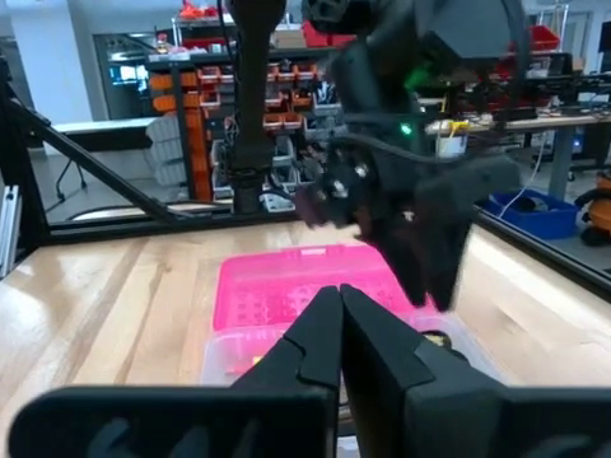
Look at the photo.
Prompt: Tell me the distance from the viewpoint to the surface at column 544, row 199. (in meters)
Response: It's 2.481 m away.

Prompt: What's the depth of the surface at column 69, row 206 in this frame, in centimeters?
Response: The camera is 306.5 cm from the surface at column 69, row 206.

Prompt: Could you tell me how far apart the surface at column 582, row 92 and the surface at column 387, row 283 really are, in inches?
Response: ~139.0 in

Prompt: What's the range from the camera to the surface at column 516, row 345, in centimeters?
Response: 36.8 cm from the camera.

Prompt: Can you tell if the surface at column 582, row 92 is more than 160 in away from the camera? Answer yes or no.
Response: No

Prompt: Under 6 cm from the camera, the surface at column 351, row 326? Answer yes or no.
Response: No

